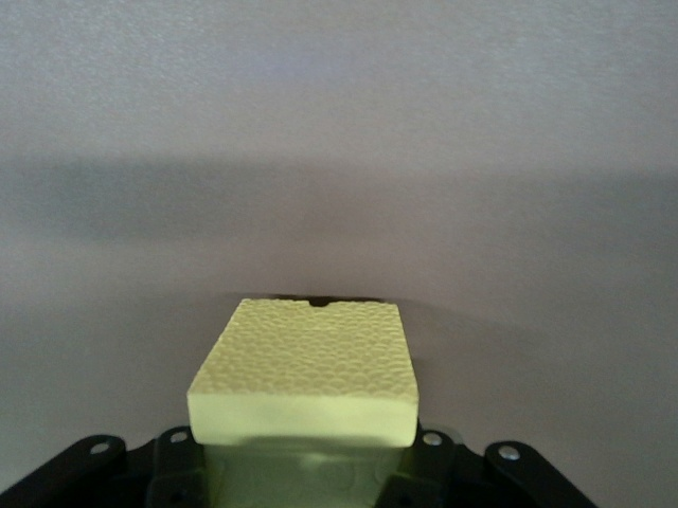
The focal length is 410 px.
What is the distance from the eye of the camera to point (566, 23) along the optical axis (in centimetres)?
12.8

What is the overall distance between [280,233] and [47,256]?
0.328 ft

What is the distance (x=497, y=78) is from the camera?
0.135 m

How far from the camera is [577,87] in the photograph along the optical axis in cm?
13.4

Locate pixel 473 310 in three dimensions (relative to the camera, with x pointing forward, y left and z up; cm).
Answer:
(16.3, -5.2, -2.1)

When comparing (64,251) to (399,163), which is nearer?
(399,163)

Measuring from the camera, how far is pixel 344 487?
115 mm

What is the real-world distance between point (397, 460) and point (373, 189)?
0.089 m

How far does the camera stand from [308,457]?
4.44 inches

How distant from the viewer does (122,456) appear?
10.8 centimetres

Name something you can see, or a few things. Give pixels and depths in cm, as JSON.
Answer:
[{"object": "yellow block", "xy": [308, 375], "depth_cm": 11.7}]

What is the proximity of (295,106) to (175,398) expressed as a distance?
0.139m

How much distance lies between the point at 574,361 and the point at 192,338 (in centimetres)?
16.0

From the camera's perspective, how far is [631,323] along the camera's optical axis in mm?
160

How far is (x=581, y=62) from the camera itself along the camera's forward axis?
0.132 metres

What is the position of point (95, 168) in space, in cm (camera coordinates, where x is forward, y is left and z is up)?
(15.5, 9.4, 3.4)

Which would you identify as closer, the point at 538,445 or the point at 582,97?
the point at 582,97

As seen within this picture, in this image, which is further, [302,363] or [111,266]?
[111,266]
